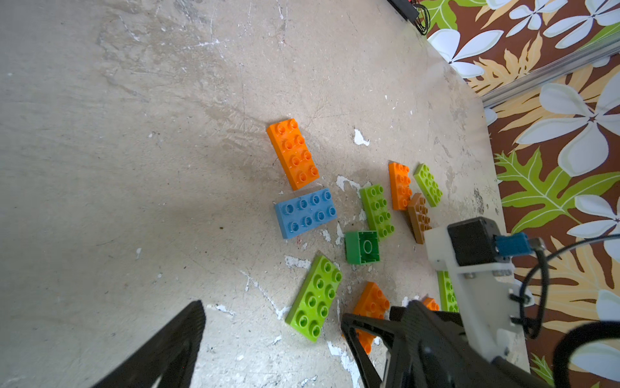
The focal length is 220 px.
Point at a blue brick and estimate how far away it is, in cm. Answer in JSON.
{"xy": [305, 213], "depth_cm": 20.9}
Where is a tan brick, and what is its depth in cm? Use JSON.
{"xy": [419, 216], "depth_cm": 30.1}
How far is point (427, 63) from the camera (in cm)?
47.9
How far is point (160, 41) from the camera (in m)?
0.173
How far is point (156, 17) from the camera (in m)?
0.175
